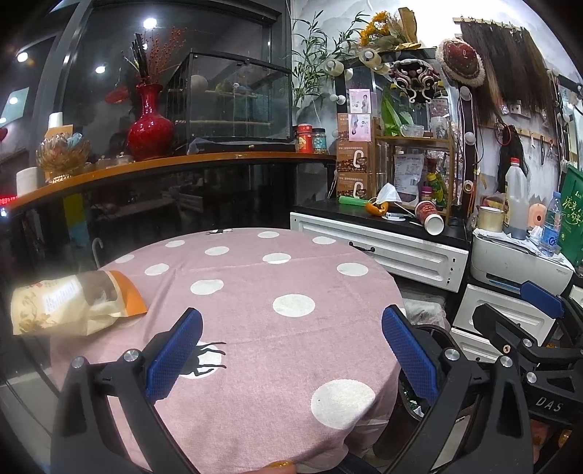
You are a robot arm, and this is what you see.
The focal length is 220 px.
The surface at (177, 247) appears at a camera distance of 0.644 m.
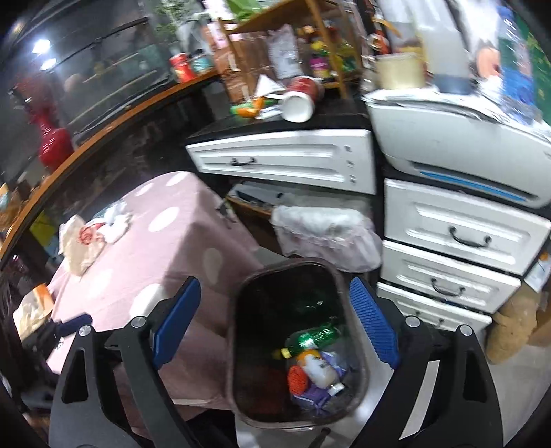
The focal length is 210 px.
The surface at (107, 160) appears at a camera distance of 1.595 m.
